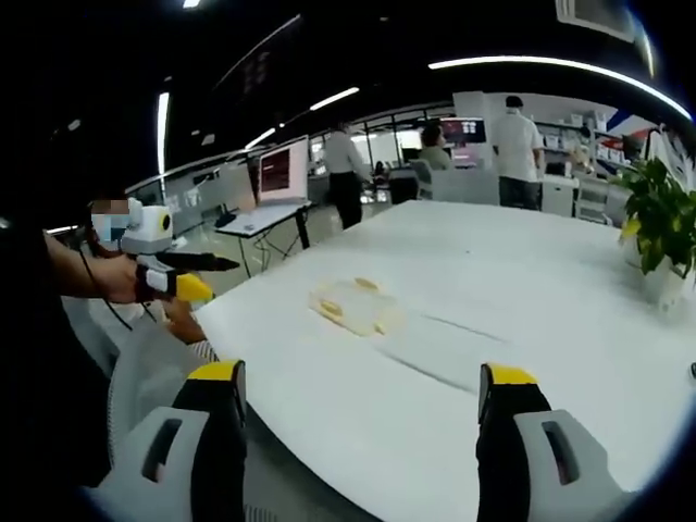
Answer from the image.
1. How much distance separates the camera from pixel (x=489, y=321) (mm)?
334 mm.
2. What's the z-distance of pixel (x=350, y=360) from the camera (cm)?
32.3 cm.
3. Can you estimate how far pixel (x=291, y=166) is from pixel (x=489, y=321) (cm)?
78.7 cm.
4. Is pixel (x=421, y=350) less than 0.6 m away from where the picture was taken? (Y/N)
Y.
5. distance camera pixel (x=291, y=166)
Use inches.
30.6 in.
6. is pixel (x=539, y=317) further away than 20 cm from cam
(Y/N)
Y.
